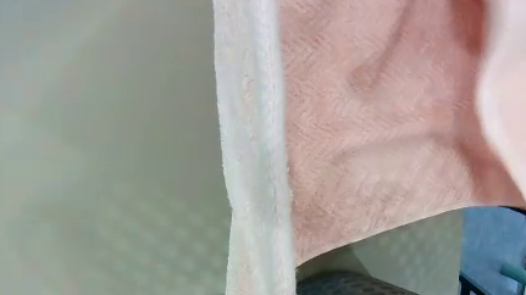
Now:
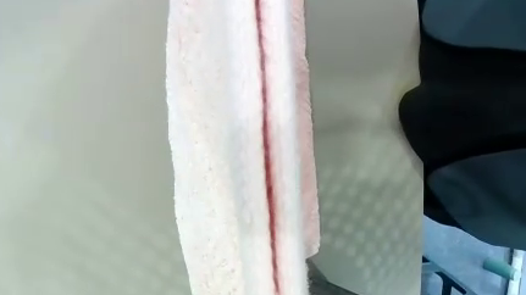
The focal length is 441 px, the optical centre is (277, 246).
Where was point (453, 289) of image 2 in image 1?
[472, 293]
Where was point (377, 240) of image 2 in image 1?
[420, 240]
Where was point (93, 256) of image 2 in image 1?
[143, 246]
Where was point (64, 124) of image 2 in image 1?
[119, 112]
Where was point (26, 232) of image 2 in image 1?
[74, 219]
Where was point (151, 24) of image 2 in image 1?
[211, 17]
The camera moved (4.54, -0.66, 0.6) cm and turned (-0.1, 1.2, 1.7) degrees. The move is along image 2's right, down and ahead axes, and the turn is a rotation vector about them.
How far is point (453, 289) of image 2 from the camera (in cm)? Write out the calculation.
Same point in image 1: (472, 293)
Lens distortion: too large to triangulate
Estimated depth ≈ 147.5 cm
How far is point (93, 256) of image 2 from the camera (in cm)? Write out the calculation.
Same point in image 1: (143, 246)
Lens distortion: too large to triangulate
Estimated depth ≈ 44.5 cm
